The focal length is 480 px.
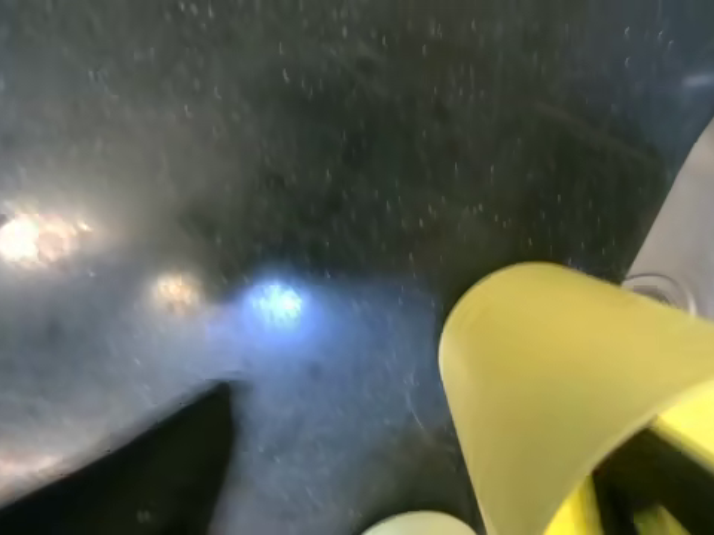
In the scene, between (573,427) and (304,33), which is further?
(304,33)

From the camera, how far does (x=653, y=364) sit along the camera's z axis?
0.07m

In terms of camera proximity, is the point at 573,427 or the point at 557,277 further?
the point at 557,277

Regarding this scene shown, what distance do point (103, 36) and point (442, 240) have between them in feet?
0.31

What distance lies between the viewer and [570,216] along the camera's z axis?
0.14 metres

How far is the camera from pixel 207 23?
0.11m

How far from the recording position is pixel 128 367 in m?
0.13

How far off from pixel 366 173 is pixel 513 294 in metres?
0.05

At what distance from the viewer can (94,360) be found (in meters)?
0.13

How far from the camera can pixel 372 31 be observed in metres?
0.12

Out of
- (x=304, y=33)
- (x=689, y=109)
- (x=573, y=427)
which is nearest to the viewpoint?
(x=573, y=427)

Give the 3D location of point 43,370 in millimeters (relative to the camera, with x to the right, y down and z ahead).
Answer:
(-79, 26, 127)

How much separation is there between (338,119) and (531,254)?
7.0 centimetres

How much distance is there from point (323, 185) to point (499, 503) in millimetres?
83

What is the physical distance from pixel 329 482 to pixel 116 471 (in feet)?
0.09

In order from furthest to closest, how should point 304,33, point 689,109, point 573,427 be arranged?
point 689,109 > point 304,33 > point 573,427

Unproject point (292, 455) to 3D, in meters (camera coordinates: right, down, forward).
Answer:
(-0.019, 0.057, 0.148)

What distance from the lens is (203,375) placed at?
0.14 meters

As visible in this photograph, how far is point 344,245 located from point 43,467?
101 mm

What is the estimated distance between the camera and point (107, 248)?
121mm

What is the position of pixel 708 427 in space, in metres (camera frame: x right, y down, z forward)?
(0.084, 0.038, 0.109)

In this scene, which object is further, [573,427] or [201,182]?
[201,182]

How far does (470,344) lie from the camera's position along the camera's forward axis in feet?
0.39
